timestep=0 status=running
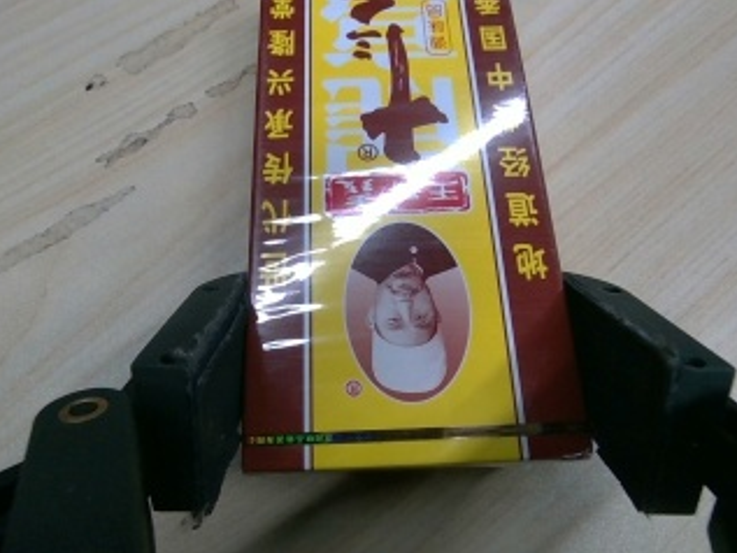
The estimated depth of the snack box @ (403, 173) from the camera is 9.4 cm.
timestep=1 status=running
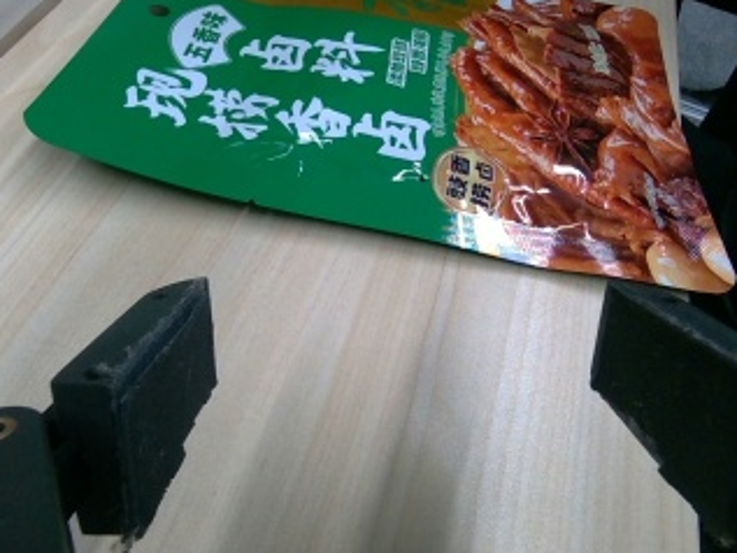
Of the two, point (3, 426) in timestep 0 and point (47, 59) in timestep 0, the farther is point (47, 59) in timestep 0.
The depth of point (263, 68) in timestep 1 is 18.0 cm.
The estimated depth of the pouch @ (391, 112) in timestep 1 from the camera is 17.2 cm.
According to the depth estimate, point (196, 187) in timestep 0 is 12.7 cm from the camera.
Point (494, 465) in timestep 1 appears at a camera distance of 13.4 cm.
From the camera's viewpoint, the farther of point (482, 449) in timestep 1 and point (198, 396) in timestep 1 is point (482, 449) in timestep 1.
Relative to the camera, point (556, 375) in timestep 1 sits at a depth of 15.1 cm.
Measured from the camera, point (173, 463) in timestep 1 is 7.6 cm away.
